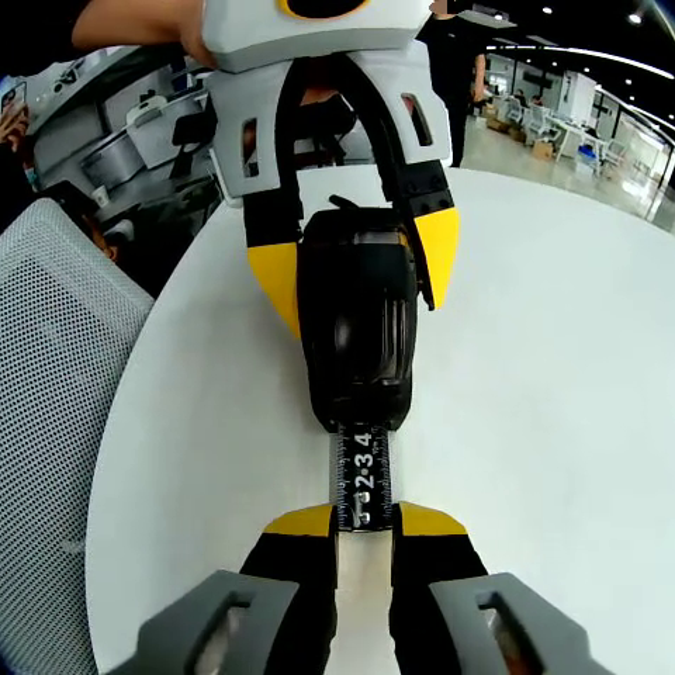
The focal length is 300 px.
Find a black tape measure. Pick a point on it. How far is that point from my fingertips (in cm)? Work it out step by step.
Where the fingertips would meet: at (374, 493), depth ≈ 12.5 cm
Black tape measure: at (364, 463), depth ≈ 12.3 cm
Forward = object depth - fingertip depth = 12.3 - 12.5 = -0.2 cm
Right of the fingertips ≈ -0.4 cm
Down from the fingertips ≈ -1.6 cm
Distance = √(forward² + right² + down²) = √((-0.2)² + (-0.4)² + (-1.6)²) = 1.7 cm
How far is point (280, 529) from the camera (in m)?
0.078
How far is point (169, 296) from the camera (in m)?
0.219
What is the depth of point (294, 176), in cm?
10.5
